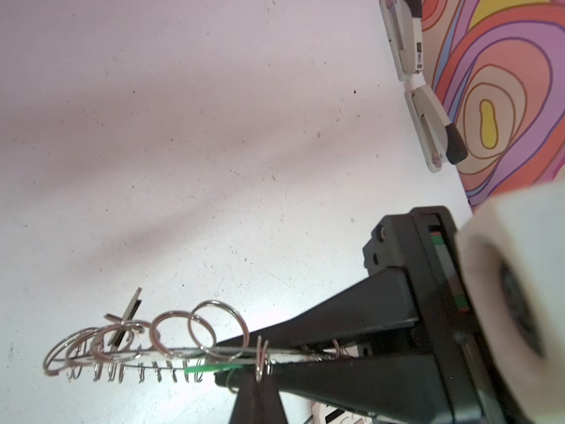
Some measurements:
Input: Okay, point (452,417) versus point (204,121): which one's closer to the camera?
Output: point (452,417)
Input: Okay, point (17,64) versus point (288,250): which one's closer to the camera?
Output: point (17,64)
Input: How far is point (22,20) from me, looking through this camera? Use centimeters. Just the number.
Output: 28.9
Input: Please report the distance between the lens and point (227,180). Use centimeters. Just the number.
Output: 38.3
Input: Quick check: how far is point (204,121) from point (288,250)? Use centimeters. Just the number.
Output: 19.5
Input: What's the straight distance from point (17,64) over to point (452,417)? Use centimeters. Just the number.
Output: 41.8
